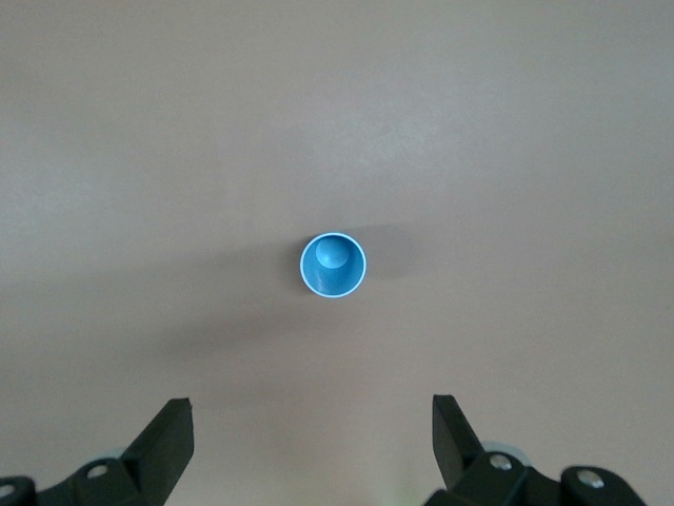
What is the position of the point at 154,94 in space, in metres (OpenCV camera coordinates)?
(-0.246, -0.213, 0.537)

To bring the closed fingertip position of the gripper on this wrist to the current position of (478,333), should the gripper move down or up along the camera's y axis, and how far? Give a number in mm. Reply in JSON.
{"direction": "down", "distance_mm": 56}

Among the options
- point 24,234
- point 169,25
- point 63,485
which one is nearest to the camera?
point 63,485

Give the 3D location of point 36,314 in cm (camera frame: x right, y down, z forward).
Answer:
(-44.3, 8.8, 58.9)

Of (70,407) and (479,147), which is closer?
(479,147)

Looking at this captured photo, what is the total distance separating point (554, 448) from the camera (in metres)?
0.632

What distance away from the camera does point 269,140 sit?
1.806ft

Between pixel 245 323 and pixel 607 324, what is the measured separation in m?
0.532

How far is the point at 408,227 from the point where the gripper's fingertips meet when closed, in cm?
43.4

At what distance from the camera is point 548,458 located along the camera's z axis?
0.635 meters

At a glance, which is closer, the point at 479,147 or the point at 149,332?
the point at 479,147

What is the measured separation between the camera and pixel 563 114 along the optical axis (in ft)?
1.779

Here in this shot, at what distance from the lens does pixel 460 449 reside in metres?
0.115

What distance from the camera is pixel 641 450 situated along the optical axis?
635mm

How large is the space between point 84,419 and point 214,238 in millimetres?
352

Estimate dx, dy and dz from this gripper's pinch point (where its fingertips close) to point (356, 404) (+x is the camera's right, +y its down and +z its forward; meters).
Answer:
(0.036, 0.167, 0.454)

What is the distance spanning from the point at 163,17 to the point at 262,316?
41.9 cm

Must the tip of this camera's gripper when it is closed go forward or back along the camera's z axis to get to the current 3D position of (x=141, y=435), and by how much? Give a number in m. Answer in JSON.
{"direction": "back", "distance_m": 0.044}

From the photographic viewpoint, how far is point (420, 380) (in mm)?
611

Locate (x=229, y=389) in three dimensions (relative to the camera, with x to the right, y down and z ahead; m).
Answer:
(-0.167, 0.203, 0.612)

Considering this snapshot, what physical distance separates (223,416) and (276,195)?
0.346m

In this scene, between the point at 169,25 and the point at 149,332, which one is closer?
the point at 169,25

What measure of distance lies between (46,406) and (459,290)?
64.6cm

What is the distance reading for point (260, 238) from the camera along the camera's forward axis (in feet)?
1.888

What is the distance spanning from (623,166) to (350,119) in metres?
0.381

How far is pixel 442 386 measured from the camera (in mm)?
613

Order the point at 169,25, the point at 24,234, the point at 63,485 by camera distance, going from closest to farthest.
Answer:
1. the point at 63,485
2. the point at 169,25
3. the point at 24,234
